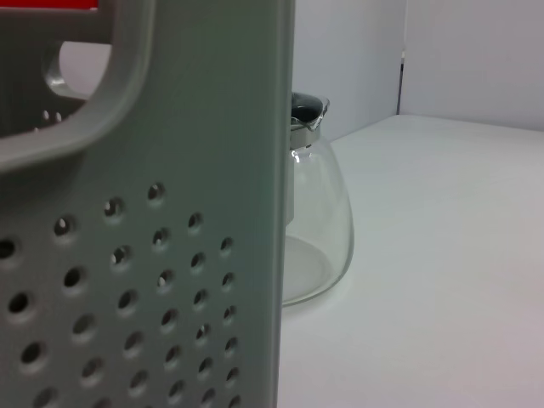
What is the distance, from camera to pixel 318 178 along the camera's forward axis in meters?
0.305

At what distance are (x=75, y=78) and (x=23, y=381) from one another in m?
0.311

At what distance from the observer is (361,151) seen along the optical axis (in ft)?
2.032

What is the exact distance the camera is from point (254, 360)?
0.512 feet

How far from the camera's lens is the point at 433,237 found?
15.97 inches

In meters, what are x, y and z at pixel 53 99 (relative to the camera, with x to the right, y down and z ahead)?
(-0.107, -0.054, 0.263)

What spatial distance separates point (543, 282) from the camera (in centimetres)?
34.2

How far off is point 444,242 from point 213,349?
0.988 feet

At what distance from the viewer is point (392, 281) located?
13.65 inches

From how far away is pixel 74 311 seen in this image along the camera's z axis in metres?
0.097

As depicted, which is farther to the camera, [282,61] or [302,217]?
[302,217]

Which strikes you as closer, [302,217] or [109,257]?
[109,257]

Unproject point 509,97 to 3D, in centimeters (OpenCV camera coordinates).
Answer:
(32.5, -14.8, 70.1)

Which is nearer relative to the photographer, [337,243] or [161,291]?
[161,291]

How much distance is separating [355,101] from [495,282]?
0.391 metres

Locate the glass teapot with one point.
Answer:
[319, 220]

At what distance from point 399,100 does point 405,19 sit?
115mm

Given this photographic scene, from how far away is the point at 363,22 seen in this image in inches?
25.87
